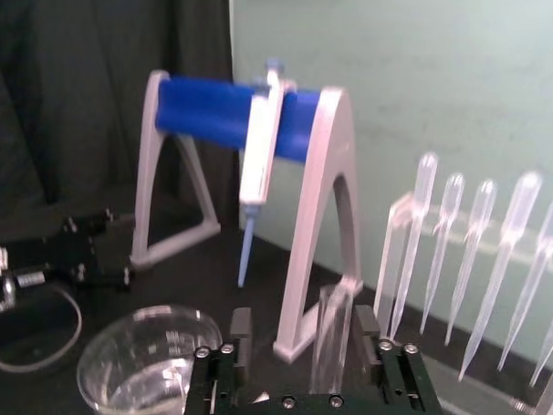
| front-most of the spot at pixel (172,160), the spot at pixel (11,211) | spot at pixel (11,211) |
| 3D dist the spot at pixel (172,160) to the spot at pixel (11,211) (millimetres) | 369 |
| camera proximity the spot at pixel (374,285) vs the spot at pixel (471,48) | spot at pixel (471,48) |
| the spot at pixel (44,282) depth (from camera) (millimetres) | 360 |
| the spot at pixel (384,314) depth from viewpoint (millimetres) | 354 |
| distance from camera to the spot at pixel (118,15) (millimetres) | 728 |
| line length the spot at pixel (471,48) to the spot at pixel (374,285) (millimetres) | 565 |
